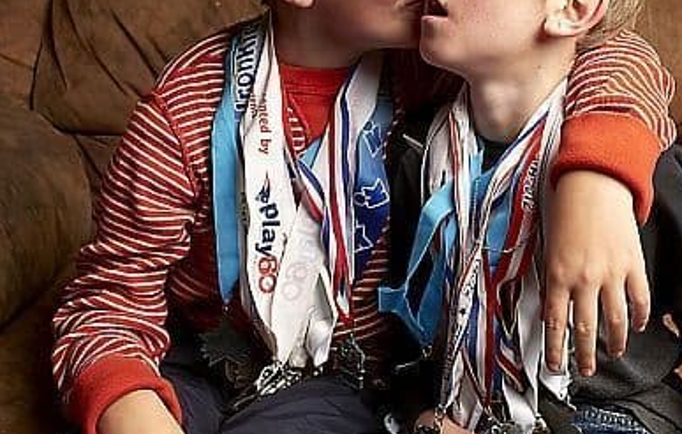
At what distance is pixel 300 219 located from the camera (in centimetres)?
138

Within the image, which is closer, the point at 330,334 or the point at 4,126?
the point at 330,334

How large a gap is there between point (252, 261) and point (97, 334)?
0.17 metres

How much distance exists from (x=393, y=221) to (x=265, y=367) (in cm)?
20

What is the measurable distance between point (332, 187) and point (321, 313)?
0.42 ft

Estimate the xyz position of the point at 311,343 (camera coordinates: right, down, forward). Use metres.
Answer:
(-0.03, 0.13, 1.41)

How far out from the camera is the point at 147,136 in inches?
55.2

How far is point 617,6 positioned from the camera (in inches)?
51.1

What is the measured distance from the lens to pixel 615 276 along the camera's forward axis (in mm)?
1127

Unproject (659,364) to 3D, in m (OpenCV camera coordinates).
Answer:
(0.31, 0.14, 1.35)

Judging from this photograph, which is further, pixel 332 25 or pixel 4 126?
pixel 4 126

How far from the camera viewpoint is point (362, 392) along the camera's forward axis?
145 centimetres

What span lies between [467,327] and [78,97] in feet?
3.43

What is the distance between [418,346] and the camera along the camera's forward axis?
1409 millimetres

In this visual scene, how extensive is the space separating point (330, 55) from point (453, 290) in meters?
0.28

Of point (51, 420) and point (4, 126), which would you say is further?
point (4, 126)

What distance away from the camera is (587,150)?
3.79 feet

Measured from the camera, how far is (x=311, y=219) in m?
1.39

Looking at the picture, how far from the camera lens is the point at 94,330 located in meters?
1.39

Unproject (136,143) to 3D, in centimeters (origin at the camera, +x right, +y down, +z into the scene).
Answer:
(-20, -7, 141)

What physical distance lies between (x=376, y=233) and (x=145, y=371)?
0.26 m
